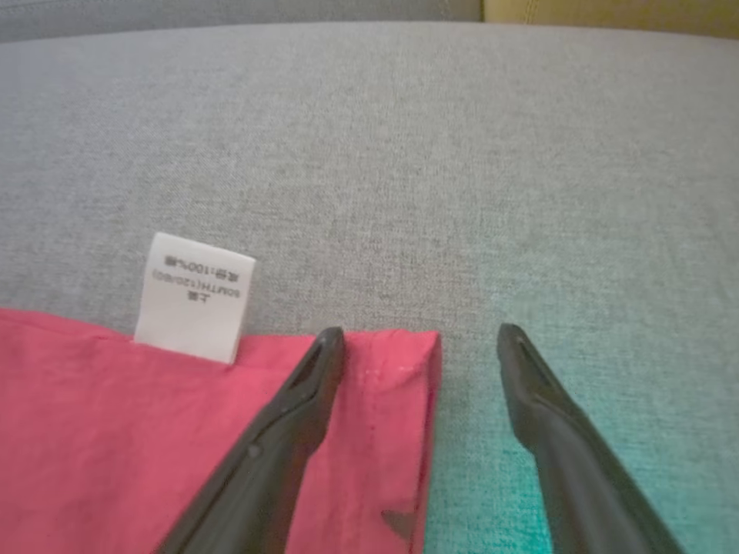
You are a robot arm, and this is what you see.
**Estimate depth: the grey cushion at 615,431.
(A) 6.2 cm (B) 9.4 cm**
B

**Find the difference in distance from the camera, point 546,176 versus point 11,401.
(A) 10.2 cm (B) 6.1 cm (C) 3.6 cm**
C

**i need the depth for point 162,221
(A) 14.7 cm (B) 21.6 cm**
A

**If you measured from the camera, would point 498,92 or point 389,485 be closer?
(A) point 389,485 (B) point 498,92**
A

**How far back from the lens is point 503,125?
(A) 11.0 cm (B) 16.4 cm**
B

